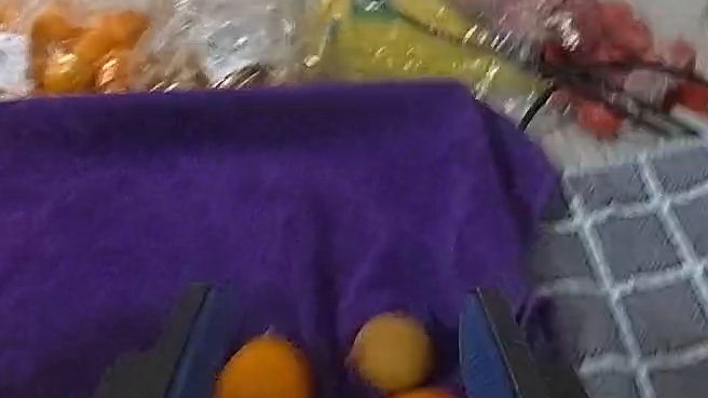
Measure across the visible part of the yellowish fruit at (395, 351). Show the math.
True size: about 2.6 cm
Edges: (366, 381), (422, 325)
Apparent size = sqrt((422 - 366)^2 + (381 - 325)^2) = 79 px
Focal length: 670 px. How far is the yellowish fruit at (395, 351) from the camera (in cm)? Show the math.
Depth = focal length * true size / apparent size = 670 * 2.6 / 79 = 22.1 cm
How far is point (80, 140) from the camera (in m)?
0.34
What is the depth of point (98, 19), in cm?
39.9
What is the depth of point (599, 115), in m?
0.33
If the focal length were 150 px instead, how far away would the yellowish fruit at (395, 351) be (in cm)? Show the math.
Depth = focal length * true size / apparent size = 150 * 2.6 / 79 = 4.9 cm
